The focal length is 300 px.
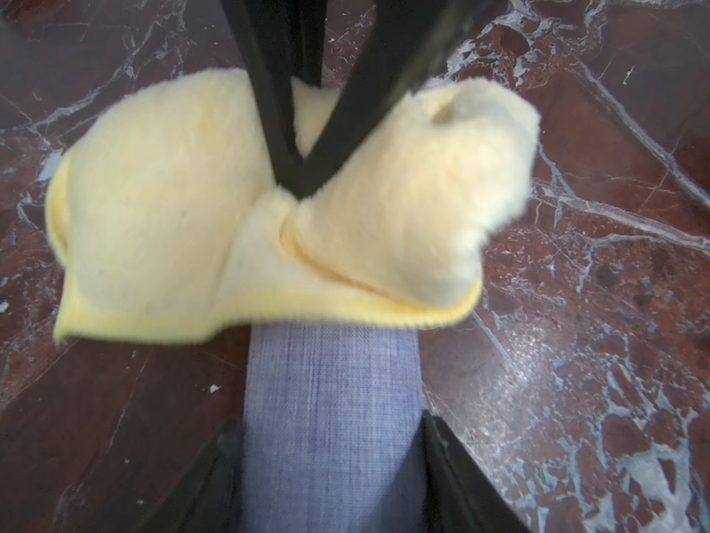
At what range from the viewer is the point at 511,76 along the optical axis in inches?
7.62

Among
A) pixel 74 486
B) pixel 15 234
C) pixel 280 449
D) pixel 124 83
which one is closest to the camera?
pixel 280 449

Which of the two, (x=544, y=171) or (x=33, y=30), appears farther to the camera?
(x=33, y=30)

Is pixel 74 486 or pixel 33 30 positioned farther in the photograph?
pixel 33 30

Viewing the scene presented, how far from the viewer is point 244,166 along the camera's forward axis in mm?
96

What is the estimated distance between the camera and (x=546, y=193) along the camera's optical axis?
164 millimetres

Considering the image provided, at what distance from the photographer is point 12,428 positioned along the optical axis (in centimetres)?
11.5

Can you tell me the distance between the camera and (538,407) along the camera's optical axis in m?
0.128

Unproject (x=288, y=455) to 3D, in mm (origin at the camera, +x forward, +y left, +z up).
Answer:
(83, 19, -50)

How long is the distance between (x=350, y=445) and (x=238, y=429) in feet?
0.114

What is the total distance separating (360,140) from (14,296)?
0.183 metres

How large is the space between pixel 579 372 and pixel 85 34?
0.354 metres

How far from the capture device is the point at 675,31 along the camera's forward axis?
21.1cm

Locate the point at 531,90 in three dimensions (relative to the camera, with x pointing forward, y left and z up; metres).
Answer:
(0.190, -0.107, 0.100)

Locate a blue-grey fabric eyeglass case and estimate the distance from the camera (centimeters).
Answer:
(329,405), 8.6 centimeters

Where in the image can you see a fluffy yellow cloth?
(278, 208)

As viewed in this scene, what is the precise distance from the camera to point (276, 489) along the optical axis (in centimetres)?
8.1

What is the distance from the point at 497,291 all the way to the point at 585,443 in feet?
0.205

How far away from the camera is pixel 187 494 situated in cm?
6.4
